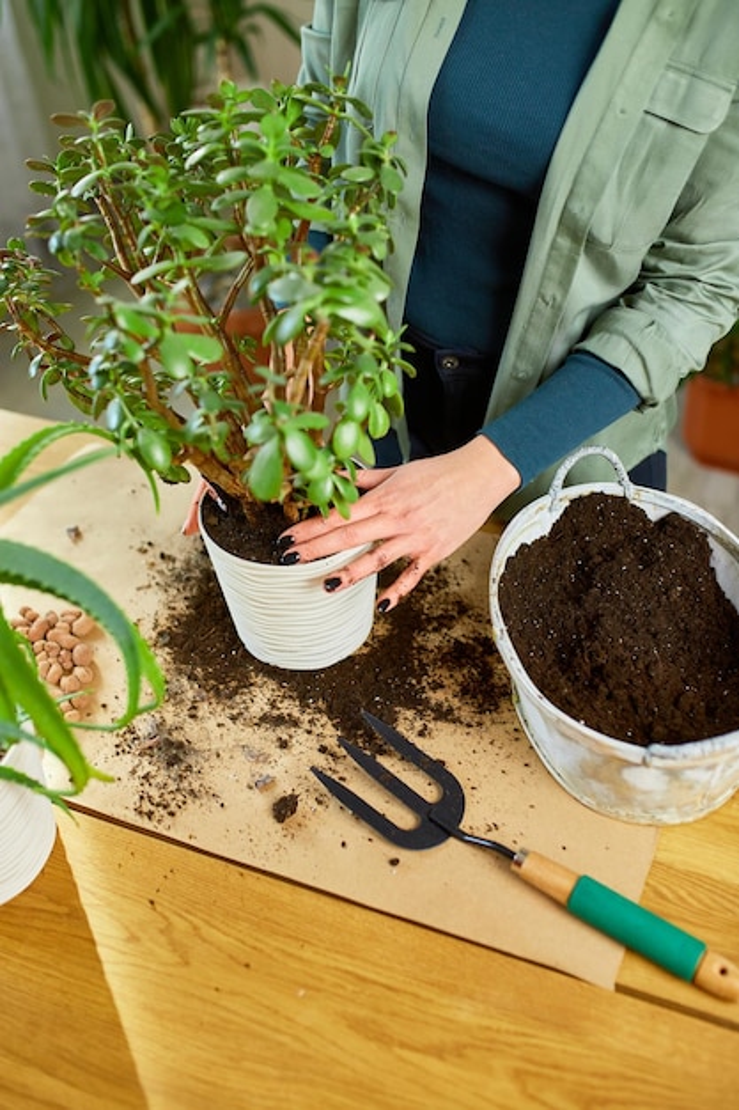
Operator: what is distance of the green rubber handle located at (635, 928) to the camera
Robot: ~82.1 cm
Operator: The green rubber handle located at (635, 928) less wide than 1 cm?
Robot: No
